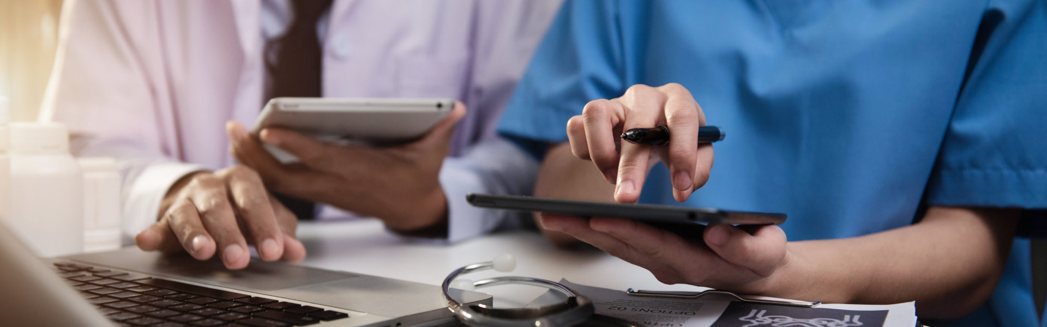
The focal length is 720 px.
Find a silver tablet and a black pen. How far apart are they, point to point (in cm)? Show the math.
Silver tablet: at (353, 119), depth ≈ 73.0 cm
Black pen: at (664, 135), depth ≈ 60.1 cm
Difference in the image plane ≈ 29.0 cm
Depth difference = 73.0 - 60.1 = 12.9 cm
Straight-line distance = √(difference in the image plane² + depth difference²) = √(29.0² + 12.9²) = 31.7 cm
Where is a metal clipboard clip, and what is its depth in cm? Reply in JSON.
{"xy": [717, 292], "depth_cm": 54.9}
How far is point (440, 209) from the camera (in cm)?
101.5
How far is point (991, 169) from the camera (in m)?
0.77
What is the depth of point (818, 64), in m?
0.84
